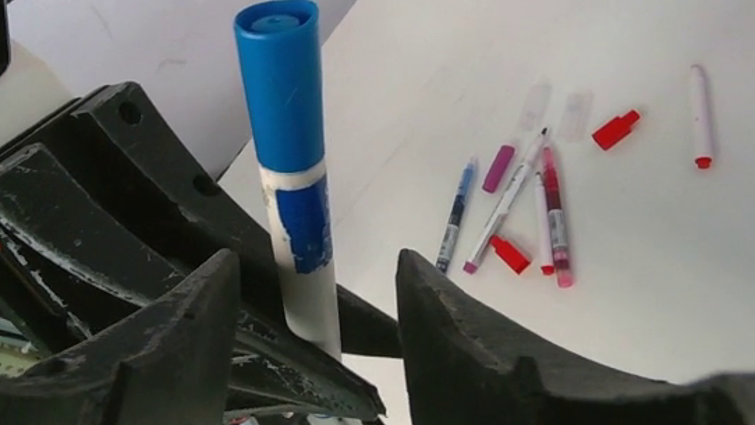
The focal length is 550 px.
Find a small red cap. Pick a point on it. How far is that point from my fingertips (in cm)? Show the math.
Where the fingertips would meet: at (316, 256), depth: about 14.9 cm
Small red cap: at (506, 250), depth: about 41.6 cm
Ahead = object depth - fingertip depth = 41.6 - 14.9 = 26.7 cm
Right of the fingertips: about 14.2 cm
Down from the fingertips: about 2.5 cm
Straight-line distance = sqrt(ahead^2 + right^2 + down^2) = sqrt(26.7^2 + 14.2^2 + 2.5^2) = 30.3 cm
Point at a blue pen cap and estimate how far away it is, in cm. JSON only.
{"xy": [277, 31], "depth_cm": 9.4}
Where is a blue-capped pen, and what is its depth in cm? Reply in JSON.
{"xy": [460, 202], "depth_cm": 46.5}
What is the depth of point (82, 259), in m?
0.145
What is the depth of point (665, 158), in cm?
38.1
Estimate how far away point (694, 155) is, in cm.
37.0
